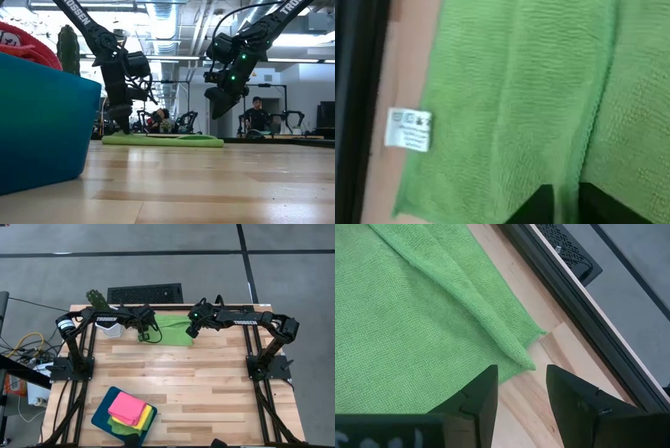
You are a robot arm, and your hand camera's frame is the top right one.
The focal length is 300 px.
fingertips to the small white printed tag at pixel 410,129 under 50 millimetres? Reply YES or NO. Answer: NO
